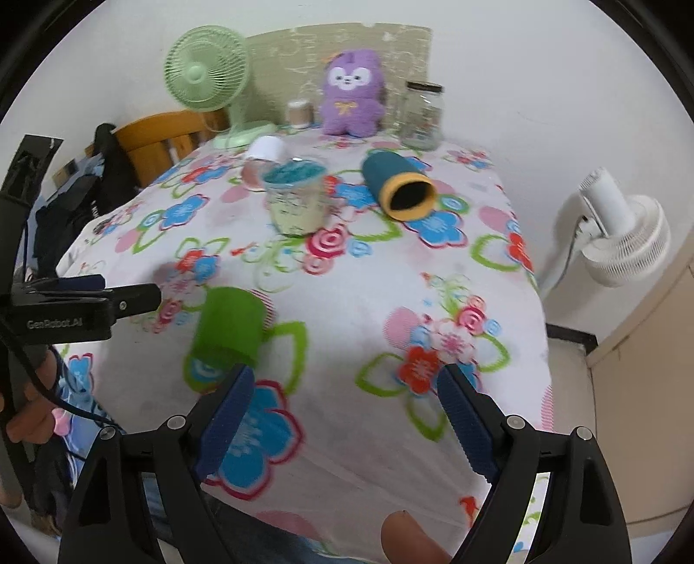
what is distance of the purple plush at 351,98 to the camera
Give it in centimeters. 44.2
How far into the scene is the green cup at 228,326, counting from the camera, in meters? 0.173
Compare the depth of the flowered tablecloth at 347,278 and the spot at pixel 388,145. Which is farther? spot at pixel 388,145
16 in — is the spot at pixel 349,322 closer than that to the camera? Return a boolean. true
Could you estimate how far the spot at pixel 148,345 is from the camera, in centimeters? 20.3
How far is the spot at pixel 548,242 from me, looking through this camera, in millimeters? 642
